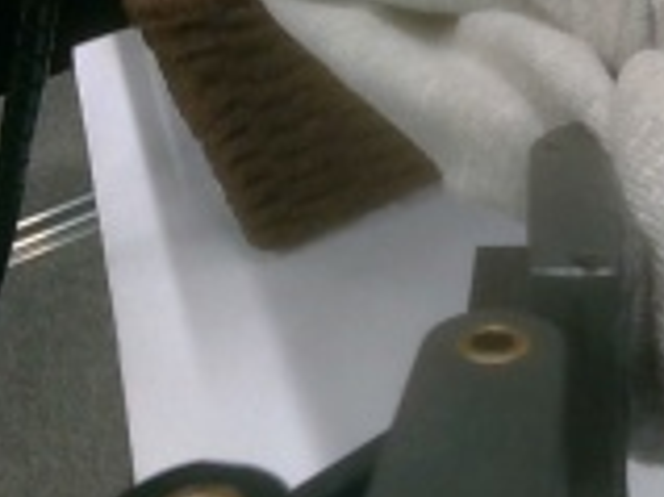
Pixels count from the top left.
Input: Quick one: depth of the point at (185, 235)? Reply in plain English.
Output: The point at (185, 235) has a depth from the camera of 0.399 m.
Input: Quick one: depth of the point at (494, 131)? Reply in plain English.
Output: The point at (494, 131) has a depth from the camera of 0.134 m.
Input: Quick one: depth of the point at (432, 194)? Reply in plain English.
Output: The point at (432, 194) has a depth from the camera of 0.377 m.
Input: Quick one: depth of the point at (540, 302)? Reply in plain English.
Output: The point at (540, 302) has a depth from the camera of 0.080 m.
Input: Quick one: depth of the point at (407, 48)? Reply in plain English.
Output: The point at (407, 48) has a depth from the camera of 0.161 m.
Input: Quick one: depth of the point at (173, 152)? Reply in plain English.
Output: The point at (173, 152) has a depth from the camera of 0.437 m.
